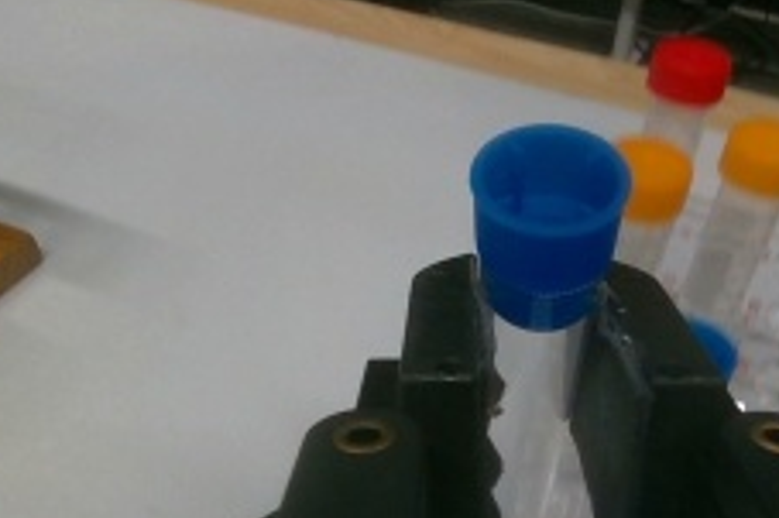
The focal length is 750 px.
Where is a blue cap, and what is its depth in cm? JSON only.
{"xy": [550, 173], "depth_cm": 7.1}
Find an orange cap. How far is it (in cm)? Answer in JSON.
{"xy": [773, 152], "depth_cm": 17.2}
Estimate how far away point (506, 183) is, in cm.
7.2
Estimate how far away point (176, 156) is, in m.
0.371
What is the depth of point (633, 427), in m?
0.075
